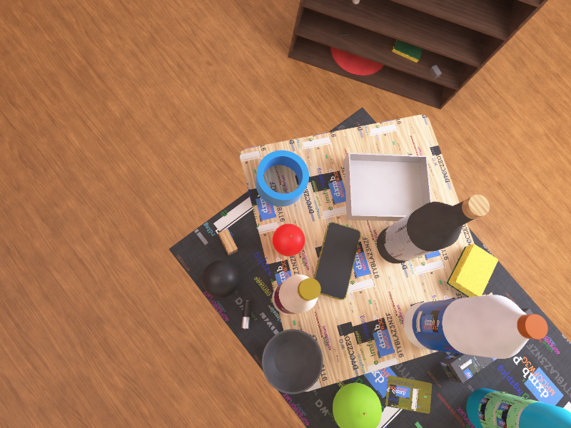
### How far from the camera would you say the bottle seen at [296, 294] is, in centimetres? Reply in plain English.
61.2 cm from the camera.

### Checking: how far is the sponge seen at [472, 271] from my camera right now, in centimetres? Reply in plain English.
About 83.0 cm.

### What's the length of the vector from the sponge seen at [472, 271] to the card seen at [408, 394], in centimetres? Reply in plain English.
Roughly 26.6 cm.

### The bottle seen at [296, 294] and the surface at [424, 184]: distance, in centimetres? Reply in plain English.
Just about 42.2 cm.

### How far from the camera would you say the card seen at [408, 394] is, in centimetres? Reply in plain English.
78.9 cm from the camera.

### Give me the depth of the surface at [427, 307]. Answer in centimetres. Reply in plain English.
It's about 75.4 cm away.

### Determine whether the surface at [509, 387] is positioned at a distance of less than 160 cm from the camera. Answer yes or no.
yes

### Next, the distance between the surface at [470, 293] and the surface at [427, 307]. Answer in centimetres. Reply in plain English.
Looks like 12.9 cm.

